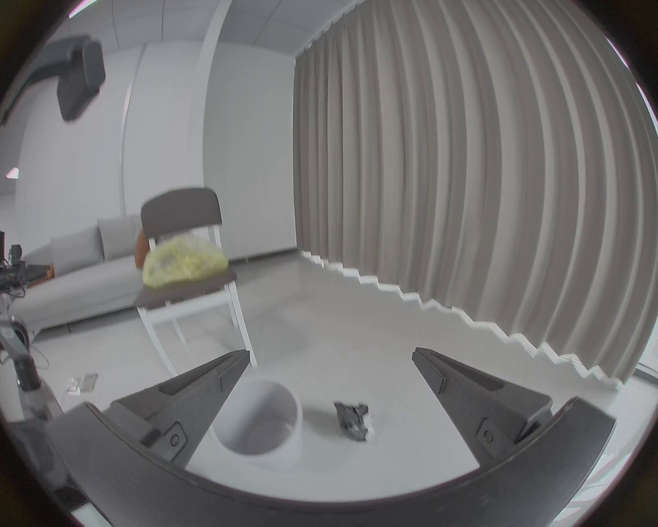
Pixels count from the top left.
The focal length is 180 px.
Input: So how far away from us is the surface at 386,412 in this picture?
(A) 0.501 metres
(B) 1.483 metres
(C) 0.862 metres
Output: A
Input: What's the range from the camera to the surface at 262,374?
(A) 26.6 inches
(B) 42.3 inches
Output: A
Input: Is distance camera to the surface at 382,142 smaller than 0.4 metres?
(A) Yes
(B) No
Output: B
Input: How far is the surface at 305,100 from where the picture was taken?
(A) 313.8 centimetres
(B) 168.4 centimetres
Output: B
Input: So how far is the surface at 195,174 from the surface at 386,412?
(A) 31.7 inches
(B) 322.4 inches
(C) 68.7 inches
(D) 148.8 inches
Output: C
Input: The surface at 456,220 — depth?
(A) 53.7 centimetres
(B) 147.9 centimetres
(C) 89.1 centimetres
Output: C
